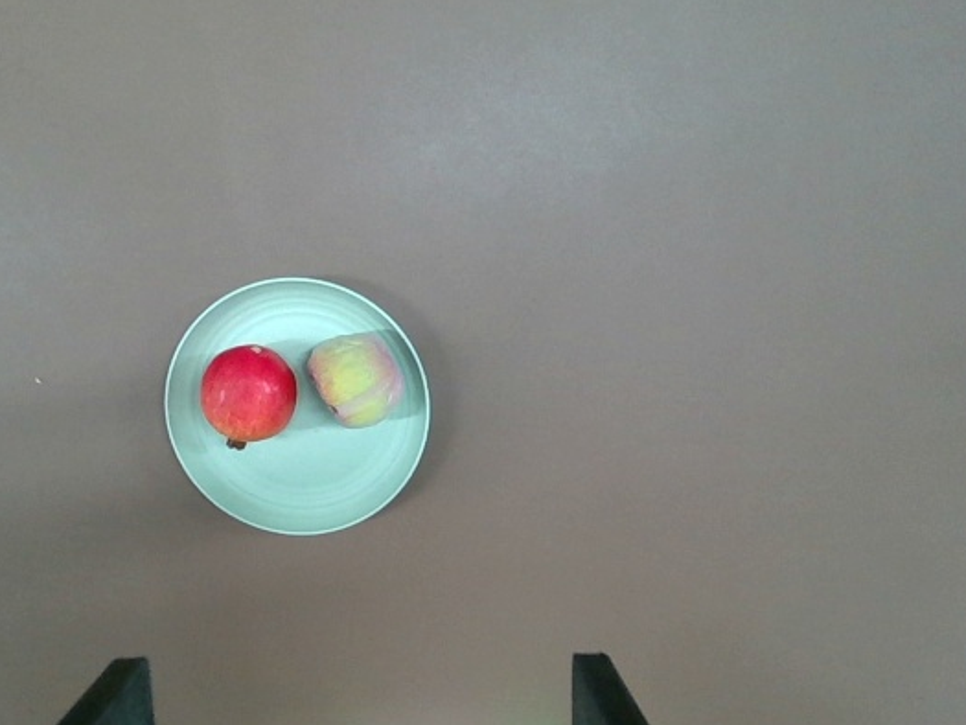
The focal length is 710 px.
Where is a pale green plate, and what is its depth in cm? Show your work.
Position in the image: (321, 477)
Edges: (166, 406), (429, 406)
Span in pixels = 429 - 166 = 263 px
Real span ~ 22.3 cm
Distance = focal length * real span / span in pixels = 710 * 22.3 / 263 = 60.2 cm
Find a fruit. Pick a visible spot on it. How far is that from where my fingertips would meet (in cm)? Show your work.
Where the fingertips would meet: pixel (362, 667), depth ~ 16.4 cm
Fruit: pixel (247, 385), depth ~ 55.2 cm
Forward = object depth - fingertip depth = 55.2 - 16.4 = 38.8 cm
Right of the fingertips ~ -11.4 cm
Down from the fingertips ~ -7.7 cm
Distance = sqrt(forward**2 + right**2 + down**2) = sqrt(38.8**2 + (-11.4)**2 + (-7.7)**2) = 41.2 cm
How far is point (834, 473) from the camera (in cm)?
64.1
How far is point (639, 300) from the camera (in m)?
0.605
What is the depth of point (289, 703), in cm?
70.8
